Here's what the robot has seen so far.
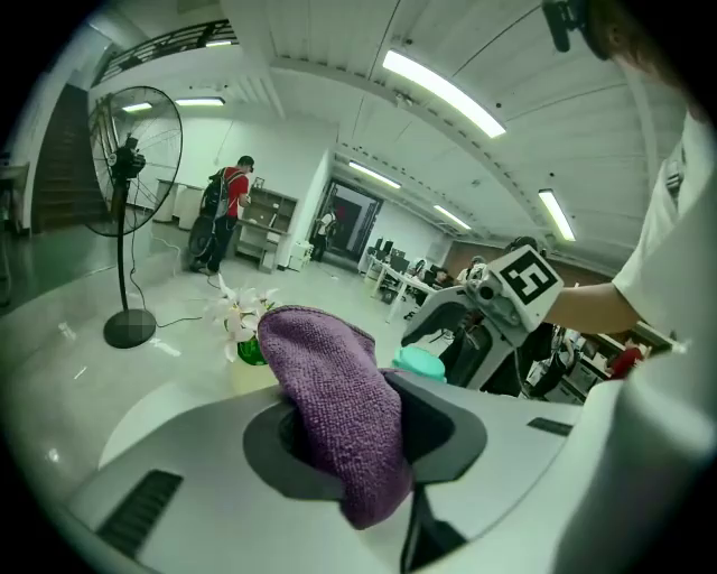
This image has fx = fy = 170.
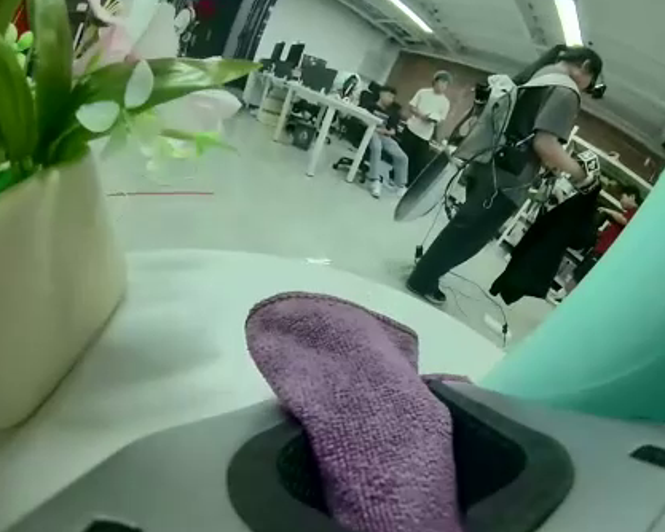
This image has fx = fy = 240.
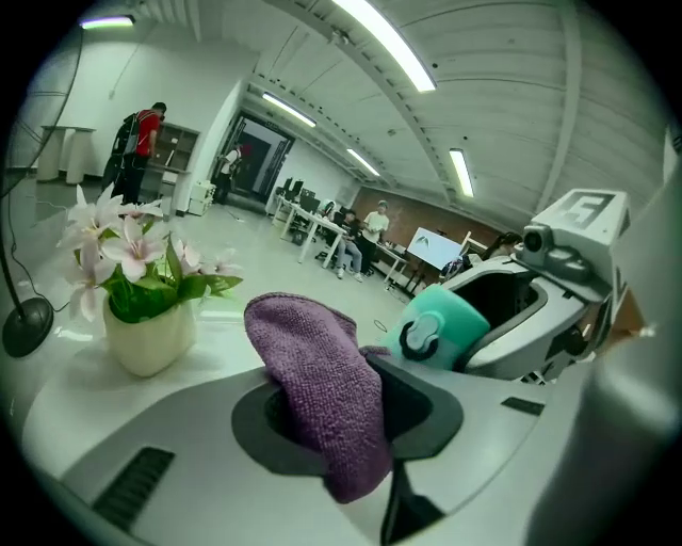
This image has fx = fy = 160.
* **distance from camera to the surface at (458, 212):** 3.51 metres
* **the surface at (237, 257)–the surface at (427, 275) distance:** 3.97 metres
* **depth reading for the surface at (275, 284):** 1.71 metres
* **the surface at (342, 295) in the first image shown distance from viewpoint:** 3.04 metres
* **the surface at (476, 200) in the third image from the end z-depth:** 3.07 metres
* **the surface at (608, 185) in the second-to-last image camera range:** 1.65 metres
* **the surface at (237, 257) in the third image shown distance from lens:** 1.76 metres
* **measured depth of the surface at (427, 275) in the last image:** 3.78 metres
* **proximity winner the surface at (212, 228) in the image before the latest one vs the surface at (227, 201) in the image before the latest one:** The surface at (212, 228) in the image before the latest one
